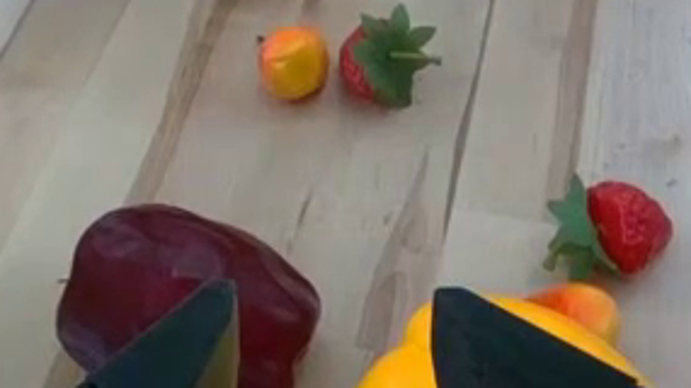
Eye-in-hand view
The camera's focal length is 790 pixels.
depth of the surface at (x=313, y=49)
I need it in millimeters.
328
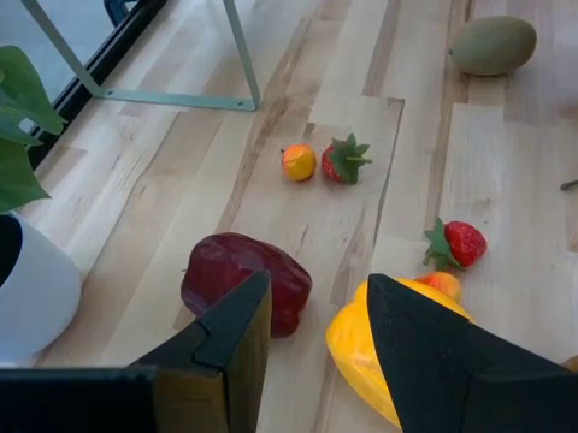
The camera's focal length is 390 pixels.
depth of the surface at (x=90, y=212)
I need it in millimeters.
363
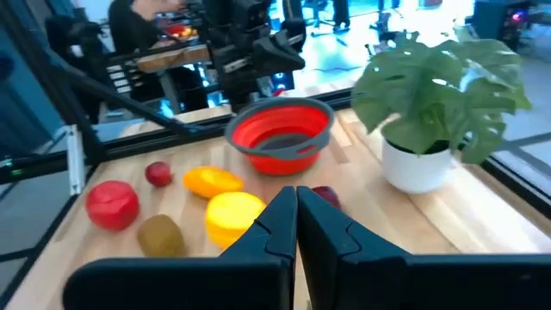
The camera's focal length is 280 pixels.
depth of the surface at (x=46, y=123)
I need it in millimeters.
2824
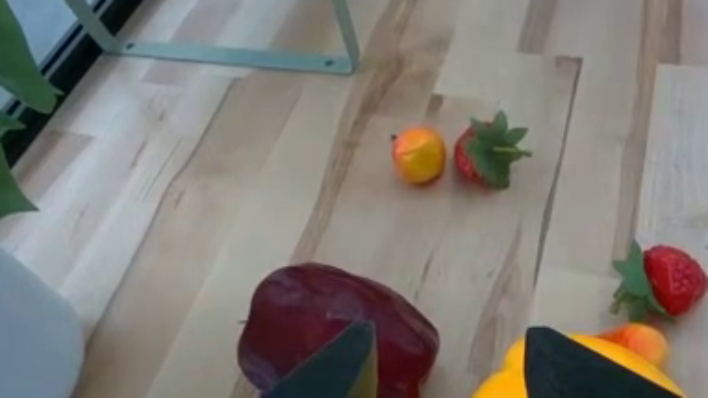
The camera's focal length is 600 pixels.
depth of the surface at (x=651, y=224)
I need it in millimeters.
294
